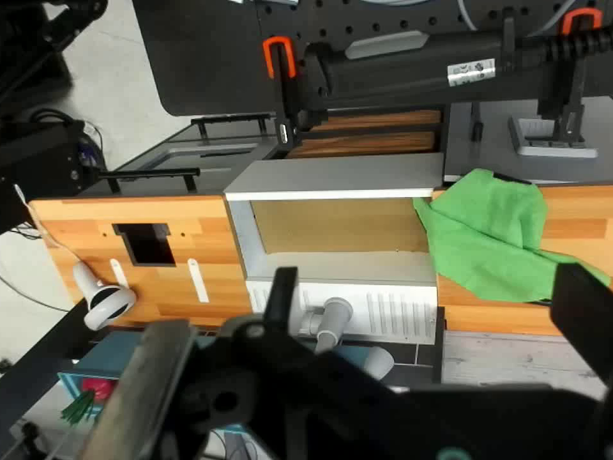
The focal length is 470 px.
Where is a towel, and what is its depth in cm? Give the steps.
Pixel: (489, 243)
Endpoints: (487, 170), (531, 301)
Apparent size = √((531 − 487)² + (301 − 170)²) = 138 px
True size ≈ 20.2 cm
Depth = focal length × true size / apparent size = 470 × 20.2 / 138 = 68.8 cm
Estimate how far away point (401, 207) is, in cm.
79.1
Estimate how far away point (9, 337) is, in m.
2.048
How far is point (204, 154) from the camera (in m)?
1.017
